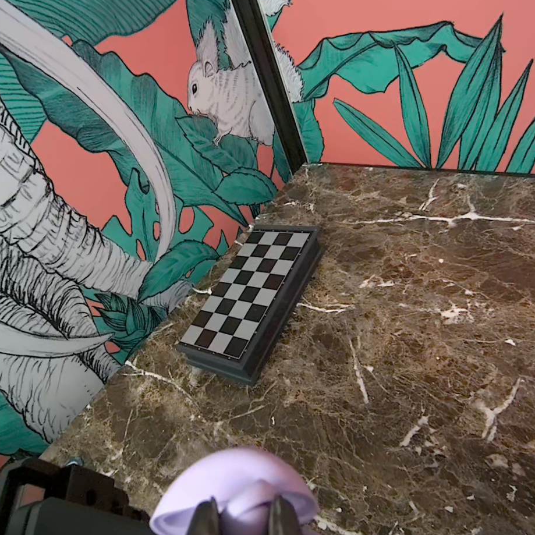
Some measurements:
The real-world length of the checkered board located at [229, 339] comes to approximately 249 mm.
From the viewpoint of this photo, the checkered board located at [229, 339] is 527 mm away.
